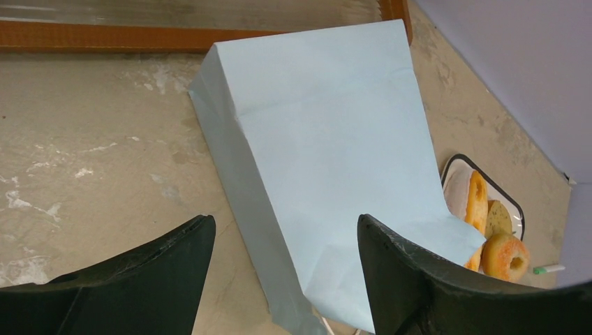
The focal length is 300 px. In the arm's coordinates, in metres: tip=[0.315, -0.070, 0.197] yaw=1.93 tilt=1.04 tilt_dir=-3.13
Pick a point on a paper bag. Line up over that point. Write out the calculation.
Paper bag: at (307, 99)
Going straight down, the gripper lands at: (202, 210)
Offset right in the picture ≈ 0.056 m
Offset up in the picture ≈ 0.092 m
Picture right, in the arm's axes = (cos(yaw), sin(yaw)) = (cos(1.93), sin(1.93)) = (-0.352, 0.936)
Picture up, in the arm's axes = (-sin(yaw), cos(yaw)) = (-0.936, -0.352)
Move = offset right · picture right + offset up · picture up = 0.056 · (-0.352, 0.936) + 0.092 · (-0.936, -0.352) = (-0.106, 0.020) m
Goal = tip + move = (0.315, -0.070) + (-0.106, 0.020) = (0.209, -0.050) m
Distance to move = √((-0.106)² + 0.020²) = 0.108 m
Lined up before moving (within 0.02 m)? 0.108 ≥ 0.02, so no
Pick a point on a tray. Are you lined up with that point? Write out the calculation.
Tray: at (459, 162)
Going straight down, the gripper lands at: (202, 210)
Offset right in the picture ≈ 0.411 m
Offset up in the picture ≈ 0.075 m
Picture right, in the arm's axes = (cos(yaw), sin(yaw)) = (cos(1.93), sin(1.93)) = (-0.352, 0.936)
Picture up, in the arm's axes = (-sin(yaw), cos(yaw)) = (-0.936, -0.352)
Move = offset right · picture right + offset up · picture up = 0.411 · (-0.352, 0.936) + 0.075 · (-0.936, -0.352) = (-0.215, 0.358) m
Goal = tip + move = (0.315, -0.070) + (-0.215, 0.358) = (0.100, 0.288) m
Distance to move = √((-0.215)² + 0.358²) = 0.418 m
Lined up (within 0.02 m)? 0.418 ≥ 0.02, so no
